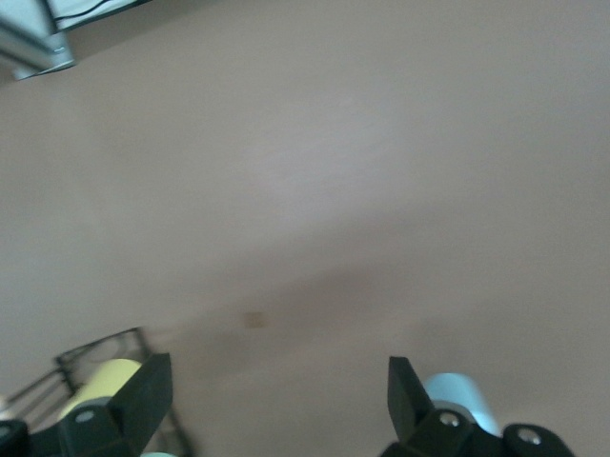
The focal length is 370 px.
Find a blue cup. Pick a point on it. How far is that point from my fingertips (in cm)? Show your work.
Where the fingertips would meet: pixel (283, 364), depth ≈ 16.4 cm
Blue cup: pixel (457, 395), depth ≈ 48.0 cm
Forward = object depth - fingertip depth = 48.0 - 16.4 = 31.6 cm
Right of the fingertips ≈ 20.8 cm
Down from the fingertips ≈ 15.8 cm
Distance = √(forward² + right² + down²) = √(31.6² + 20.8² + 15.8²) = 41.0 cm
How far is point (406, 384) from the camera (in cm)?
12.3
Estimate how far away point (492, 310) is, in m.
0.511
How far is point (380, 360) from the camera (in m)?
0.525
